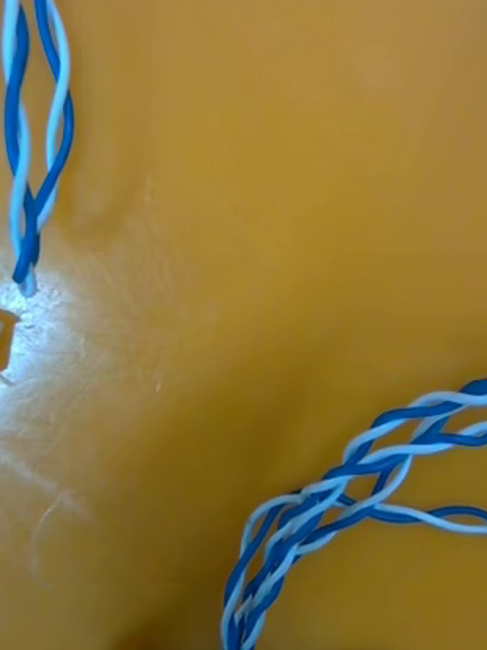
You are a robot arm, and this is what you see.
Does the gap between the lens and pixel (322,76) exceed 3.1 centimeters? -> yep
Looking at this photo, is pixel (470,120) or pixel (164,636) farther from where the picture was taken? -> Pixel (164,636) lies farther out.
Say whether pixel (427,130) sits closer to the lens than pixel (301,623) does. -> yep
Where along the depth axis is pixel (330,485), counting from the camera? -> The depth is 7.7 centimeters.
